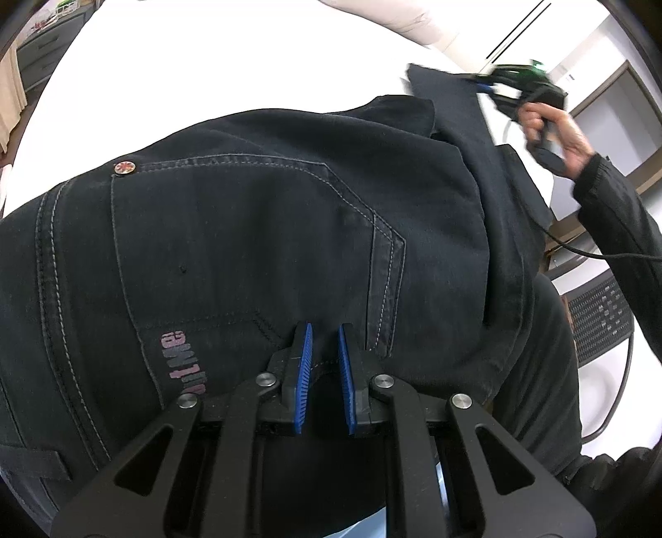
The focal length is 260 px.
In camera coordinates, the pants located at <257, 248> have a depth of 0.107 m.
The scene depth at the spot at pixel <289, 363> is 0.088 m.
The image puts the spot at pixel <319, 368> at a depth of 0.113 m.
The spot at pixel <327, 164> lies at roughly 0.133 m from the camera.
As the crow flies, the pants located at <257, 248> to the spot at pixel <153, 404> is 0.081 m.
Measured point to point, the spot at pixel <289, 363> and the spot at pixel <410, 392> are 0.044 m apart.
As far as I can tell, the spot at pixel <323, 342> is 0.118 m from the camera.
